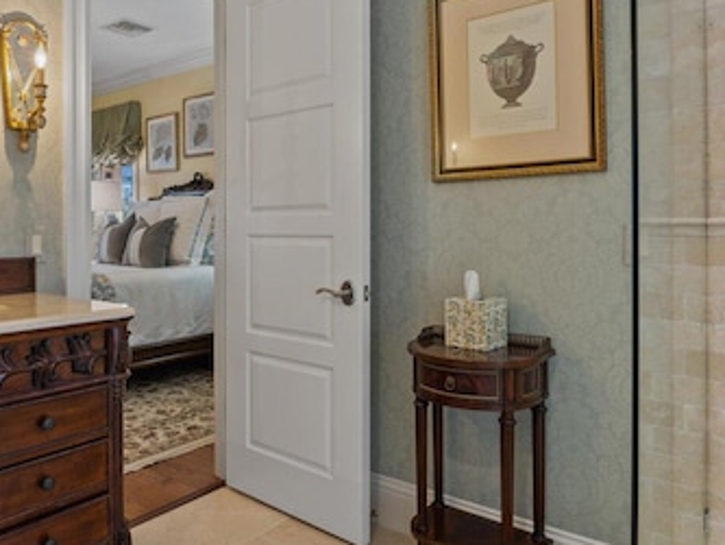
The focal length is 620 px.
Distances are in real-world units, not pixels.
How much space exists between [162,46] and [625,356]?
190 inches

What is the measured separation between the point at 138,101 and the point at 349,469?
17.1 feet

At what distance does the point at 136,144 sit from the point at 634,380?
6056 millimetres

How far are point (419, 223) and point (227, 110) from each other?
1.03 m

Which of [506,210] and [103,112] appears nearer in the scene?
[506,210]

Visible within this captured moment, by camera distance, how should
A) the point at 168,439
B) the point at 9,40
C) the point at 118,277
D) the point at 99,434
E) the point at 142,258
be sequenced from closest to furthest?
the point at 99,434 → the point at 9,40 → the point at 168,439 → the point at 118,277 → the point at 142,258

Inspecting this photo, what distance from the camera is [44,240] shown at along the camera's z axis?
2.06 metres

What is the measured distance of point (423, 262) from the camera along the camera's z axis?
8.32 feet

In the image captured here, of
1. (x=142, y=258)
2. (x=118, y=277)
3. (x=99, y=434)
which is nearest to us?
(x=99, y=434)

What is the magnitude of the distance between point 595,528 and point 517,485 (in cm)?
26

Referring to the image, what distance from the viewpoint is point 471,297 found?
7.33 feet

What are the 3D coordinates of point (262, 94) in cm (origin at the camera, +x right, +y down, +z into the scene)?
(-45, -78, 263)

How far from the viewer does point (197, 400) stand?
411 cm

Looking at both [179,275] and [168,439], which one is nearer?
[168,439]

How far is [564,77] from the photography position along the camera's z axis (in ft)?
7.25

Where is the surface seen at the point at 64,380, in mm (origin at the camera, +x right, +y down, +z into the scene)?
(-789, 286, 1522)

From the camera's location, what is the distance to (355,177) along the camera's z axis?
237 centimetres

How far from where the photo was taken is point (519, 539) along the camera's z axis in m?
2.26

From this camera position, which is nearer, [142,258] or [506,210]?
[506,210]

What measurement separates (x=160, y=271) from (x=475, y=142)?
2.84 m

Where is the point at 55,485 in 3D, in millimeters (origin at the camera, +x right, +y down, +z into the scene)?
(-801, 555, 1507)

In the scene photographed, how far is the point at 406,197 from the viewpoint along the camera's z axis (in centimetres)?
256

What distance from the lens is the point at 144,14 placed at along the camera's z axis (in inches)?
180
